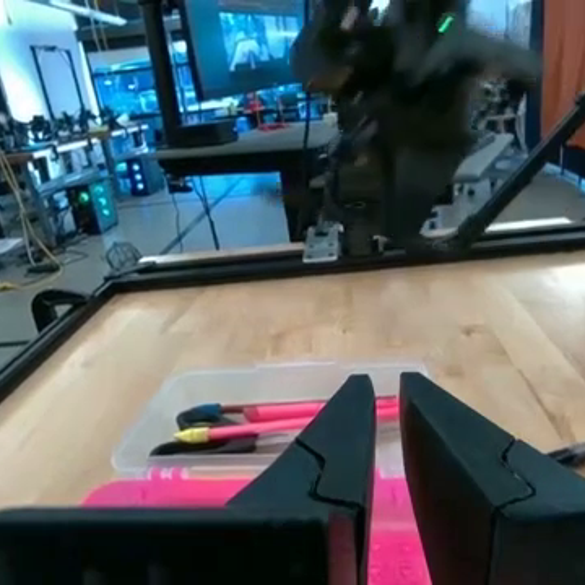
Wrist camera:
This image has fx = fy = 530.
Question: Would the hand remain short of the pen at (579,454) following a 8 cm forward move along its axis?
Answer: Yes.

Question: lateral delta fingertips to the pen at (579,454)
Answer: Right 15.3 cm.

